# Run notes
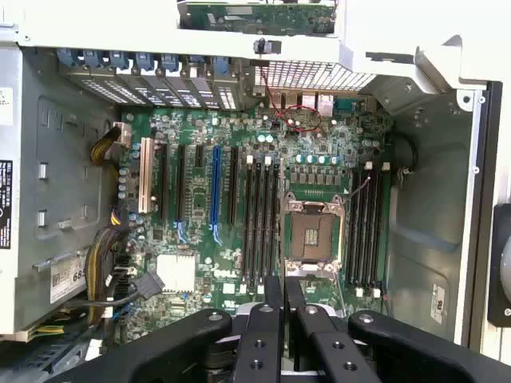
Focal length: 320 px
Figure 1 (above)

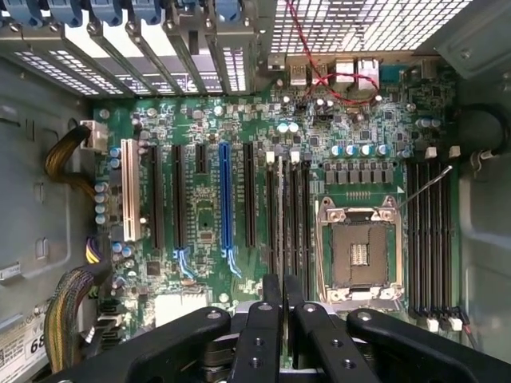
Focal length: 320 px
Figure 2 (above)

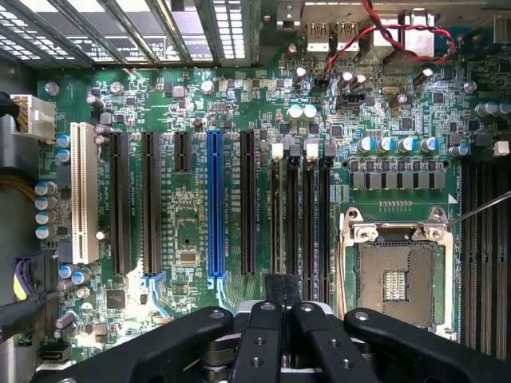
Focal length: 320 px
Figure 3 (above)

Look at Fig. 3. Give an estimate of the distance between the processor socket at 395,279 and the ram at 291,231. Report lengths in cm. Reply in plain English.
It comes to 7.4 cm.
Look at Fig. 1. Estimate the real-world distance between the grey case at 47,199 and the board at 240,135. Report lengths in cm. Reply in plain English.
It's about 20.3 cm.
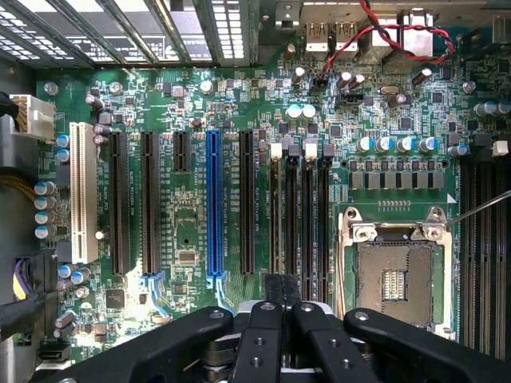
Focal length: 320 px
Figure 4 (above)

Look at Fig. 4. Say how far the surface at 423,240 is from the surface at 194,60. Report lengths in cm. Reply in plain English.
Just about 18.5 cm.
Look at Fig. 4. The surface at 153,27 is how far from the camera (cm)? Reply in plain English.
Maybe 19.5 cm.
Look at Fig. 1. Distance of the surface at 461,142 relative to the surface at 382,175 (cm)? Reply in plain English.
They're about 12.7 cm apart.
